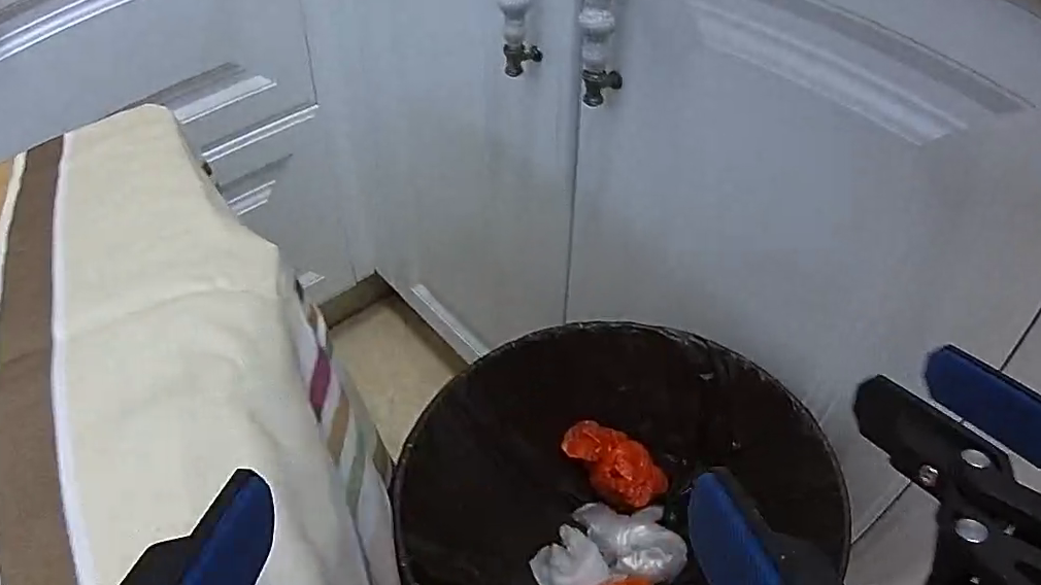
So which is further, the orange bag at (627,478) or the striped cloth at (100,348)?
Between the orange bag at (627,478) and the striped cloth at (100,348), the more distant from the lens is the orange bag.
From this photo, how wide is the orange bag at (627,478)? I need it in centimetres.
The span of the orange bag at (627,478) from edge to edge is 4.6 centimetres.
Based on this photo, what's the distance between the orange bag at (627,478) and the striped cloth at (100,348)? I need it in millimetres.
The actual distance between the orange bag at (627,478) and the striped cloth at (100,348) is close to 354 millimetres.
